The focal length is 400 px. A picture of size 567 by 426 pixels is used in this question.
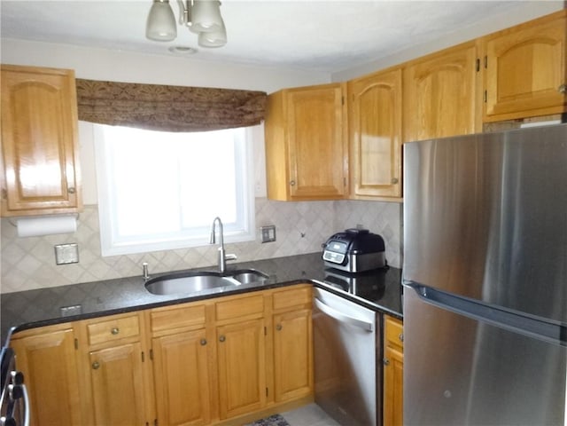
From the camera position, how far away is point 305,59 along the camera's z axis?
9.08ft

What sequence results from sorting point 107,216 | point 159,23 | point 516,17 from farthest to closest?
point 107,216 > point 516,17 > point 159,23

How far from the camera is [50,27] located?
206 centimetres

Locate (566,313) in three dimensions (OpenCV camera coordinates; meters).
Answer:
(0.81, 0.29, 1.16)

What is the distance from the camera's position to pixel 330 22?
2090 mm

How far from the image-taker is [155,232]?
274cm

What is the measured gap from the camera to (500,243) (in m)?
1.31

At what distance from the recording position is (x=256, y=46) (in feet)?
8.04

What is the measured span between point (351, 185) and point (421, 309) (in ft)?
3.93

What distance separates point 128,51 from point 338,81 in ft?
5.00

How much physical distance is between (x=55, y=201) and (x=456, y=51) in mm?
2132

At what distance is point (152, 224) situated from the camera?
2.73m

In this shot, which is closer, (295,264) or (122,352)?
(122,352)

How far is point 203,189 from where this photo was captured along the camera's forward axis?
113 inches

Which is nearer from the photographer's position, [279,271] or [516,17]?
[516,17]

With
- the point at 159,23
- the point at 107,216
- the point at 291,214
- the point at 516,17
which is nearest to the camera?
the point at 159,23

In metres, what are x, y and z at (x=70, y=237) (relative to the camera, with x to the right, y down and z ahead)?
(-1.27, 0.15, 2.42)

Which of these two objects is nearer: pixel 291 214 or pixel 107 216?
pixel 107 216

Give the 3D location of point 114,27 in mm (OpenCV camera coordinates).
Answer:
(-866, -953, 2078)

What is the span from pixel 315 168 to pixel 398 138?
2.10ft

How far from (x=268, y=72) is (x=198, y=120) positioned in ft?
2.19

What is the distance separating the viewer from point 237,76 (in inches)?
112

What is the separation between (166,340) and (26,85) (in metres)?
1.45
